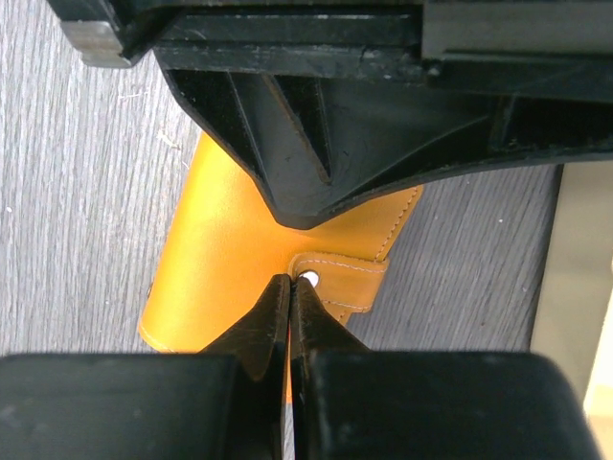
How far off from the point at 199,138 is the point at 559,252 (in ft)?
0.46

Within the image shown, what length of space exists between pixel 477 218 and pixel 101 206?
0.15 metres

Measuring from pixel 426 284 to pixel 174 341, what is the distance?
0.10 metres

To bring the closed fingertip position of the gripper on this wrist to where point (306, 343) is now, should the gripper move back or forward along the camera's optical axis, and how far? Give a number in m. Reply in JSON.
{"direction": "back", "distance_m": 0.066}

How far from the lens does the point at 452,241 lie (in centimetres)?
16.8

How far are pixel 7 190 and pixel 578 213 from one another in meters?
0.21

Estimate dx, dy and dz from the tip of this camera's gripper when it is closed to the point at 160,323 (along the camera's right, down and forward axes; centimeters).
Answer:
(-5.0, 1.7, 1.1)

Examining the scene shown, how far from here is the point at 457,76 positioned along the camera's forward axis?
0.159 feet

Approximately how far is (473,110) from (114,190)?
13.6cm

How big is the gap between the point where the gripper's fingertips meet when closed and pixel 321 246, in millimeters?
18

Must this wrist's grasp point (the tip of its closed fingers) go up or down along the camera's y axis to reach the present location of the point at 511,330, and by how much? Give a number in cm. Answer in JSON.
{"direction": "down", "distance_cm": 2.3}

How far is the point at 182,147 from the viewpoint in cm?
15.7

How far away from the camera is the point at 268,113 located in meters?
0.10

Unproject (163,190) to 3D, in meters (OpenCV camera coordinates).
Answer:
(-0.056, -0.016, 0.162)

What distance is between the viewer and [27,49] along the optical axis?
0.15 meters

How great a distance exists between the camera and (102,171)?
6.28 inches

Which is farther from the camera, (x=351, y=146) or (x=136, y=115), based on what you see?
(x=136, y=115)

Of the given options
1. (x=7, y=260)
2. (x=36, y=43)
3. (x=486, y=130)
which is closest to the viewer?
(x=486, y=130)

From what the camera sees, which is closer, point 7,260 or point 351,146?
point 351,146

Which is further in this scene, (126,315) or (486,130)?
(126,315)

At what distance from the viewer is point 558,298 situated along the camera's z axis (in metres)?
0.15

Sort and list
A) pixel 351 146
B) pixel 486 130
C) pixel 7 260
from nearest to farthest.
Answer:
pixel 486 130 < pixel 351 146 < pixel 7 260

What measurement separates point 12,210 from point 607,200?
21.4cm

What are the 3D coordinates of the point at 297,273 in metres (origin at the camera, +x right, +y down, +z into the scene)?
(-0.003, 0.016, 0.149)

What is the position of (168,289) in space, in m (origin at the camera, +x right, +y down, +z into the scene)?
(-0.053, 0.023, 0.156)

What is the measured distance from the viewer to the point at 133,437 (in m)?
0.03

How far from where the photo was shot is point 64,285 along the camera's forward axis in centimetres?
17.2
